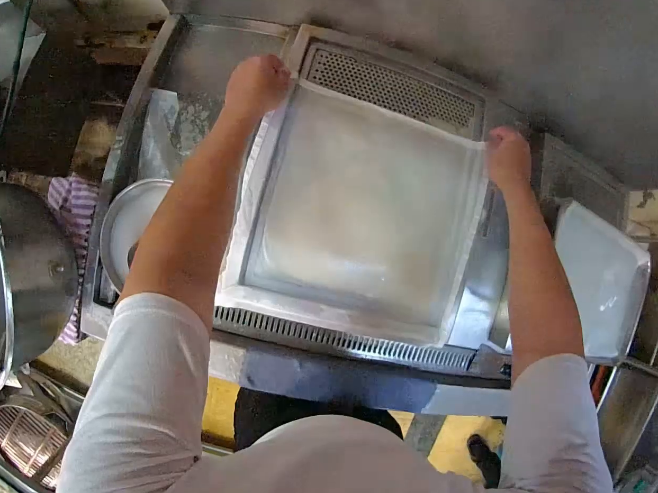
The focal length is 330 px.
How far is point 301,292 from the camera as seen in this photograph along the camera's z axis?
50.2cm

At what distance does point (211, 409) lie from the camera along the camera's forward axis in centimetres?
135.0

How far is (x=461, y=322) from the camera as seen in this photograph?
0.679 metres

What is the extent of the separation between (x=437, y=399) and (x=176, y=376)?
59.6 centimetres

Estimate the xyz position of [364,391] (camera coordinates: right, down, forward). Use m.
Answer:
(0.070, 0.276, 0.576)

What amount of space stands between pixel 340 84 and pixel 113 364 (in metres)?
0.533

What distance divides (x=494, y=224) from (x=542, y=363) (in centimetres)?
45.3

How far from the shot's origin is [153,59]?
519 millimetres

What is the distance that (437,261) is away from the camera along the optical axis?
55.4 centimetres

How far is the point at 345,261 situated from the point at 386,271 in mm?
74

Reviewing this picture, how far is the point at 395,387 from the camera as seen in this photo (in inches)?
23.36

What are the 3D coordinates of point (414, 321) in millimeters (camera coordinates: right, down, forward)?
(150, 130, 549)

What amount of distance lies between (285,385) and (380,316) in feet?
0.714

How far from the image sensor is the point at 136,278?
10.23 inches

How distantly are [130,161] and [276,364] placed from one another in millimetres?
483

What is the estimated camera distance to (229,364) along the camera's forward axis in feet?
1.829

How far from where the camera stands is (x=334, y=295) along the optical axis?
512mm

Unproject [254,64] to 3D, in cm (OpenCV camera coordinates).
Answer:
(-10.4, -26.3, 40.7)
